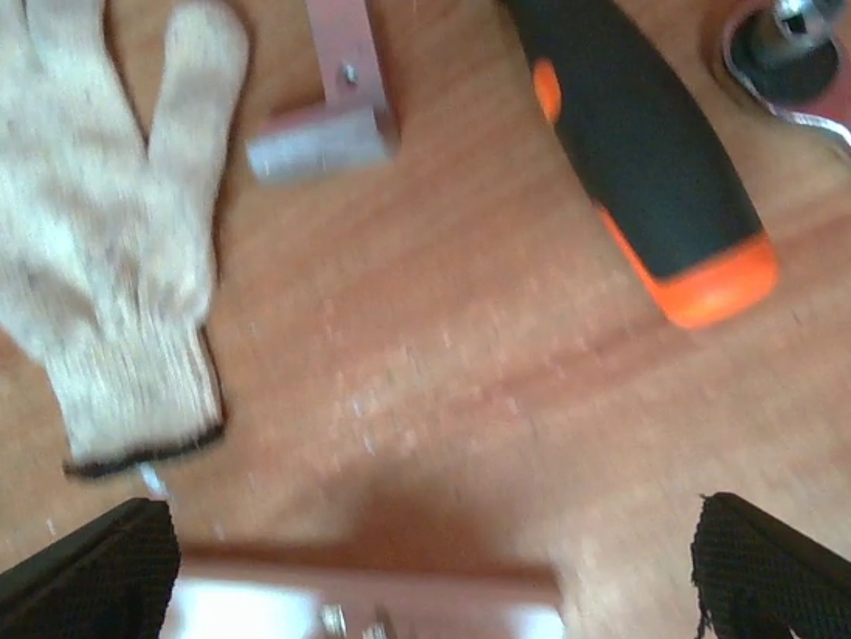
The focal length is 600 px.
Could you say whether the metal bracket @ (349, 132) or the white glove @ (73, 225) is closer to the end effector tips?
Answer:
The metal bracket
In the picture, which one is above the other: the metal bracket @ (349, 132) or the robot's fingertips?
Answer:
The metal bracket @ (349, 132)
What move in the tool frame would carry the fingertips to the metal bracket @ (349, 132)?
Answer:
0.028 m left / 0.039 m up / 0.121 m forward
